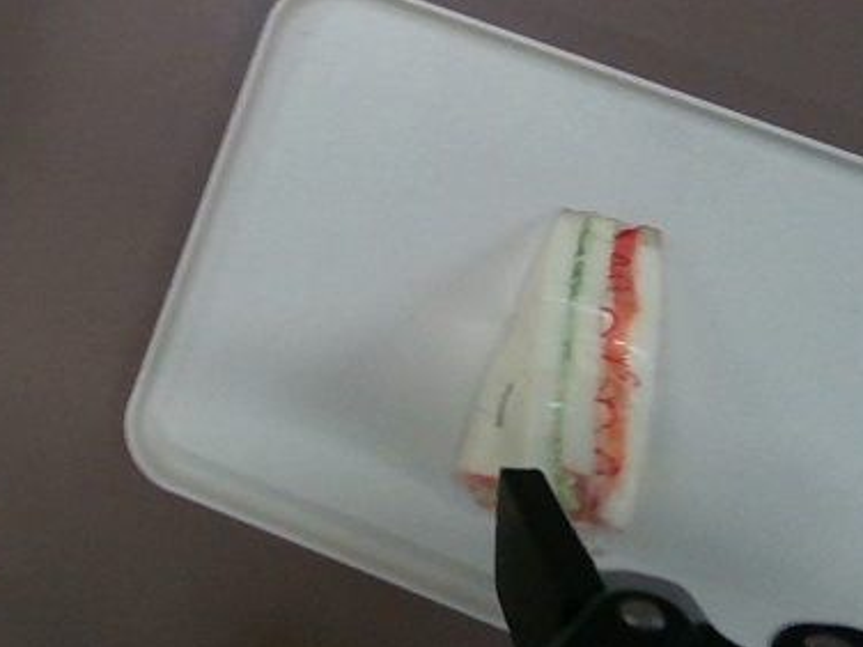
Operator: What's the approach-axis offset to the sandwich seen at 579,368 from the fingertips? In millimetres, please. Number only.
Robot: 241
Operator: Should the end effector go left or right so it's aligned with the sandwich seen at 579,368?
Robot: right
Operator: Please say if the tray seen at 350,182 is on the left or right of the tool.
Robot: right
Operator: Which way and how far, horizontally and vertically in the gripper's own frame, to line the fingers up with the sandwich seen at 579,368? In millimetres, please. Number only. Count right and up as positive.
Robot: 139, -70
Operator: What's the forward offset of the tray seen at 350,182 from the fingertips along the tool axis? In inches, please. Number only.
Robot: 10.8
